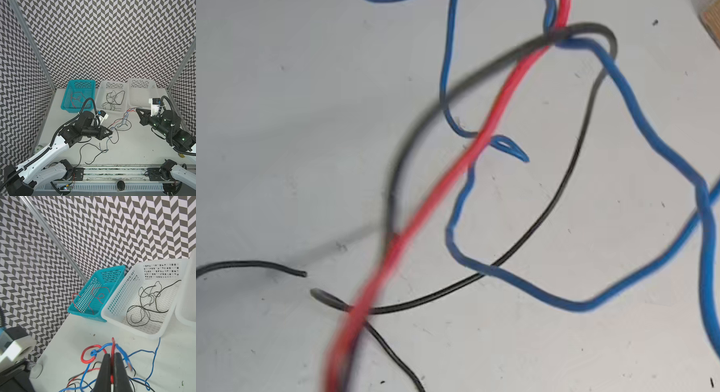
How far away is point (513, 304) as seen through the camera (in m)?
0.348

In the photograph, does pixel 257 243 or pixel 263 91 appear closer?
pixel 257 243

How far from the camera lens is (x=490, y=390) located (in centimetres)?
32.1

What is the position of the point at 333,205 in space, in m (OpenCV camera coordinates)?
(-0.058, 0.008, 0.340)

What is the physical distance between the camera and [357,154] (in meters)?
0.358

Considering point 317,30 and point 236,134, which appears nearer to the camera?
point 236,134

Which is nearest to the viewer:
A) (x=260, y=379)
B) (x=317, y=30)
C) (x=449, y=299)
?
(x=260, y=379)

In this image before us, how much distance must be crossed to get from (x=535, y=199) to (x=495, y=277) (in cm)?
6.4

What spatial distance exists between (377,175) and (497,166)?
73 mm

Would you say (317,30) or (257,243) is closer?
(257,243)

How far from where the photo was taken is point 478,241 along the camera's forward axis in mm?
359

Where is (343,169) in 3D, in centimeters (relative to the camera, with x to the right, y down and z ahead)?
(-5.4, -1.0, 35.1)

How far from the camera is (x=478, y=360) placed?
1.073 ft

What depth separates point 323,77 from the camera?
371mm

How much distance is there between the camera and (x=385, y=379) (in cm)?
30.8

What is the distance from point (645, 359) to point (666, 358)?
0.81 inches

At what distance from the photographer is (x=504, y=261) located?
358 mm

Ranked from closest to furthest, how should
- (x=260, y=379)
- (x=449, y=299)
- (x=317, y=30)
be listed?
(x=260, y=379)
(x=449, y=299)
(x=317, y=30)

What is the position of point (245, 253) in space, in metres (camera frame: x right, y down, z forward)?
(-0.091, 0.029, 0.317)

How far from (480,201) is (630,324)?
0.126 metres

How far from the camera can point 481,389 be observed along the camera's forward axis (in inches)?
12.59

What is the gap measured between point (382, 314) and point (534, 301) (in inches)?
3.46

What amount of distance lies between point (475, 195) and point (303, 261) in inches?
3.96
